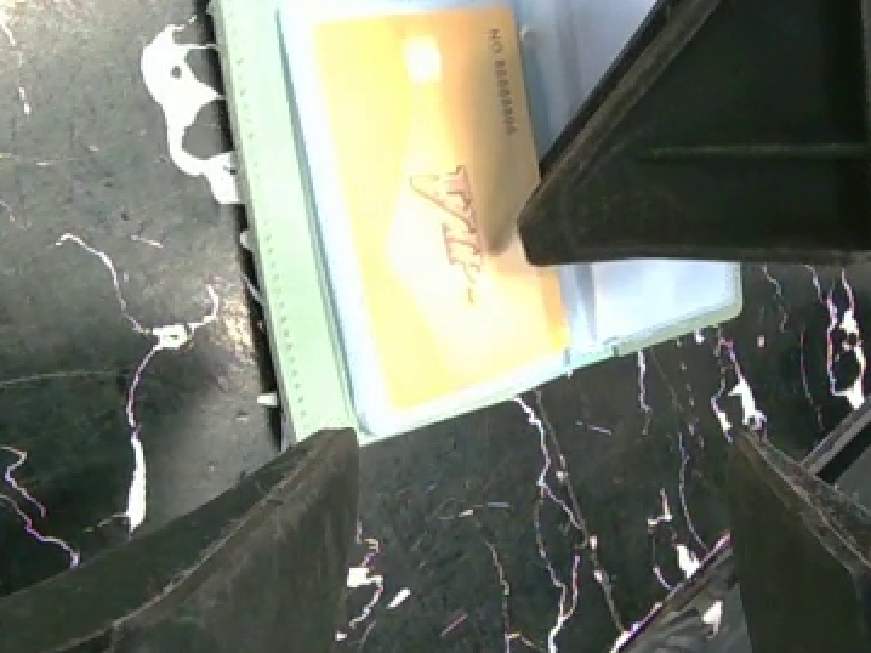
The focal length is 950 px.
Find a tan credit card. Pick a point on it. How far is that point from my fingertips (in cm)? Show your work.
Where the fingertips would meet: at (540, 459), depth ≈ 14.9 cm
Tan credit card: at (420, 86), depth ≈ 21.5 cm
Ahead = object depth − fingertip depth = 21.5 − 14.9 = 6.6 cm
Right of the fingertips ≈ -2.8 cm
Down from the fingertips ≈ -7.6 cm
Straight-line distance = √(ahead² + right² + down²) = √(6.6² + (-2.8)² + (-7.6)²) = 10.4 cm
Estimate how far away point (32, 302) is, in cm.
17.4
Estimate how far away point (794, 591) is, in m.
0.11
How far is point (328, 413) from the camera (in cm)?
21.3
